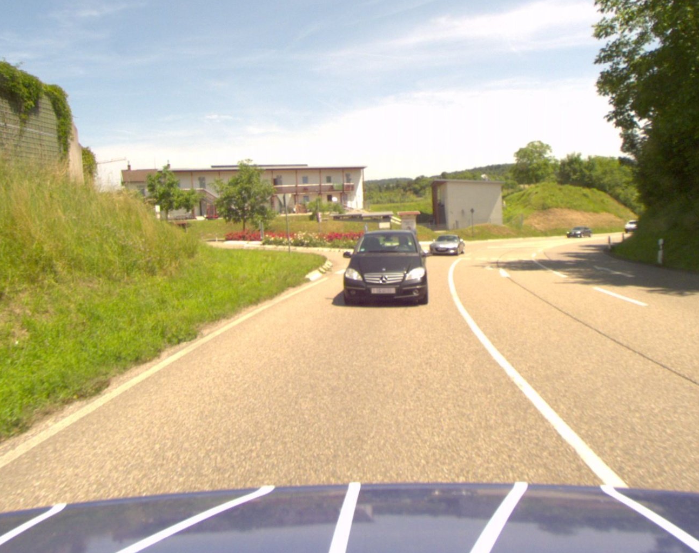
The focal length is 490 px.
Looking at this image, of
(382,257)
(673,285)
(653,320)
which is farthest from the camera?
(673,285)

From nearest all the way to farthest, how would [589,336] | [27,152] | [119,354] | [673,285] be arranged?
1. [119,354]
2. [589,336]
3. [27,152]
4. [673,285]

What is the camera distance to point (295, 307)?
11071mm

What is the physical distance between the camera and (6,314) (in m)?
7.05

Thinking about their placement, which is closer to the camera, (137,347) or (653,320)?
(137,347)

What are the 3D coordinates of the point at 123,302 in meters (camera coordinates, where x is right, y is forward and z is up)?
(-4.23, 9.32, -0.48)

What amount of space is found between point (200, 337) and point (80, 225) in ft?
16.8

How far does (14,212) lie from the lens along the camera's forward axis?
917 centimetres

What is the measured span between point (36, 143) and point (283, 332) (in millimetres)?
11984

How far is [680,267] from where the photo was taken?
1981 cm

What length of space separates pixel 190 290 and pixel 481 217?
54.9 metres

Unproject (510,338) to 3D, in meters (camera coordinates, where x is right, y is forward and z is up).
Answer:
(2.74, 8.42, -1.03)

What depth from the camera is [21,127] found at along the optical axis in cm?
1426

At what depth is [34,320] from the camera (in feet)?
23.9

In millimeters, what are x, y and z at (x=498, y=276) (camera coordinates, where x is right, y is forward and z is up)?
(6047, 20013, 43)

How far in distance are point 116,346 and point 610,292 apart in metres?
13.6

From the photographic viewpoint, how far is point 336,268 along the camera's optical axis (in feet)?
68.5

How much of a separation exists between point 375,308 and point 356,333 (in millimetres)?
2848

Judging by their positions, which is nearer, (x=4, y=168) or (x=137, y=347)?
(x=137, y=347)

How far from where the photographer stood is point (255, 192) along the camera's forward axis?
1831 inches

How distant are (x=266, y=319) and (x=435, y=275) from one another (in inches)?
456

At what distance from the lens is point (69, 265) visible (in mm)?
9096

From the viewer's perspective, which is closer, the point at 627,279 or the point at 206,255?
the point at 206,255
